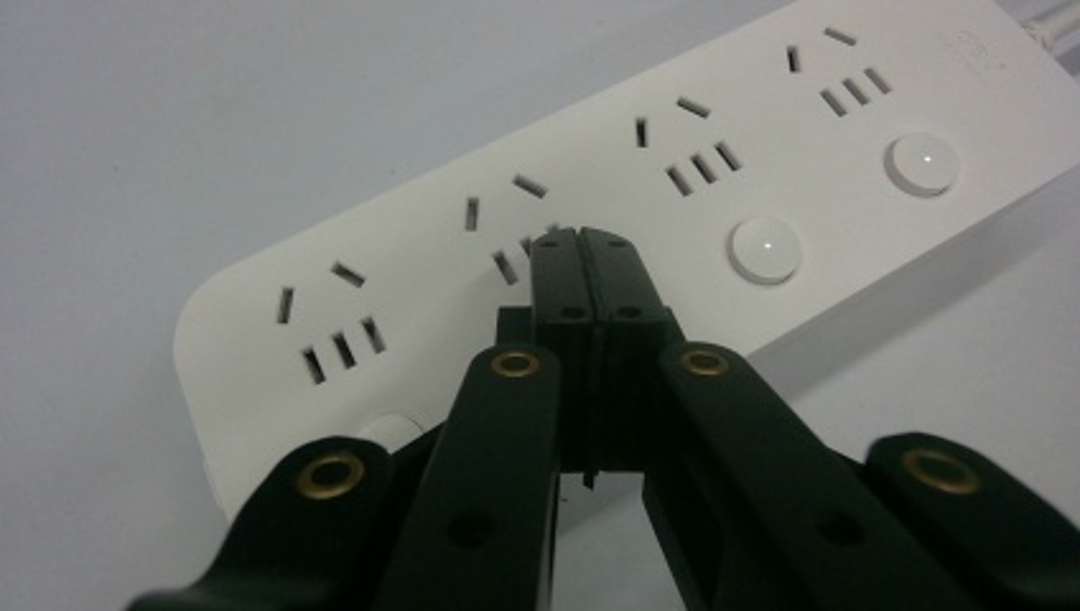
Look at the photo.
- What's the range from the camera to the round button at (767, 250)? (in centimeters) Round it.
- 11 cm from the camera.
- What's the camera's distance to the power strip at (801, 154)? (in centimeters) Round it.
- Roughly 12 cm from the viewpoint.
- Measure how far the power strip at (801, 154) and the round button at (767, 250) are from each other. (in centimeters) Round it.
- It comes to 3 cm.
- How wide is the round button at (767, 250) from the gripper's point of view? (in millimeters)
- Roughly 14 mm.
